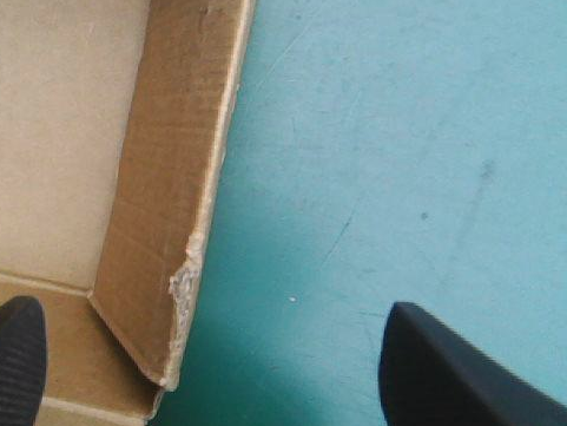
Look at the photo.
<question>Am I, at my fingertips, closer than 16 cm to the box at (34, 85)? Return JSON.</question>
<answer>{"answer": false}</answer>
